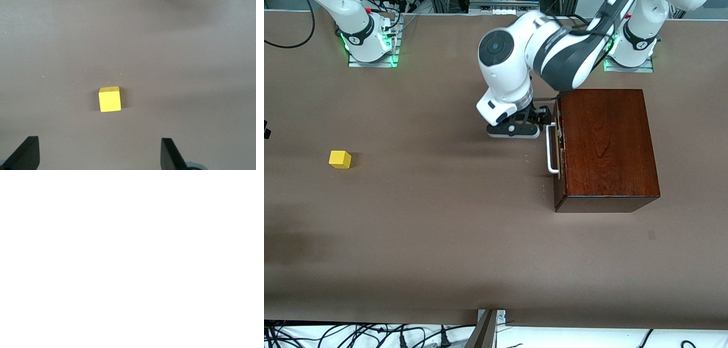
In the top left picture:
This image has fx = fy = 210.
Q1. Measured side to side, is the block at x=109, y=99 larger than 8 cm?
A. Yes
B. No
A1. B

